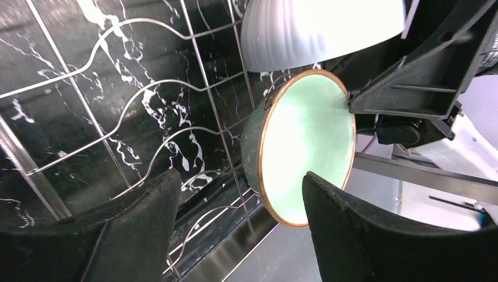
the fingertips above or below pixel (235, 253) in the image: above
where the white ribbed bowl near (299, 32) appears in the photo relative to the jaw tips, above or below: above
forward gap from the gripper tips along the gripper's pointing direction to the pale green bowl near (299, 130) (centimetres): 7.1
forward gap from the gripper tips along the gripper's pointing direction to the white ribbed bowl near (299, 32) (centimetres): 6.4
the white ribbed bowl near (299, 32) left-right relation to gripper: right
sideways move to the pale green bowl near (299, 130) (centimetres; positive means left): -5.1
